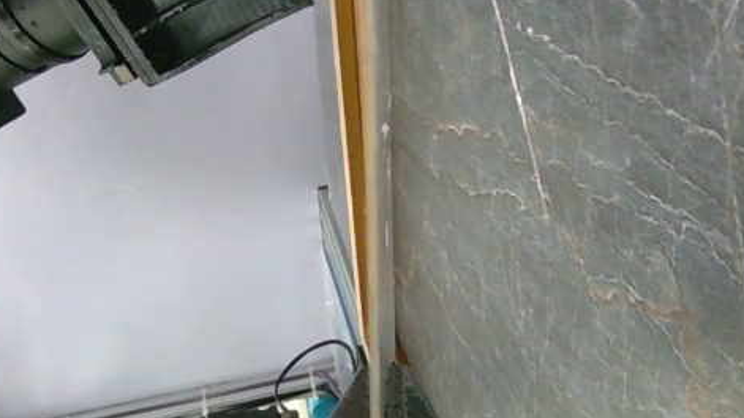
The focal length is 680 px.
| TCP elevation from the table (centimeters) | 5.8 |
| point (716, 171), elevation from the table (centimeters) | 0.0 |
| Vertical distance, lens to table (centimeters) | 8.1 |
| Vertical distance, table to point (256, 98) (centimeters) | 4.9 |
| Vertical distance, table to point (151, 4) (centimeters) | 10.4 |
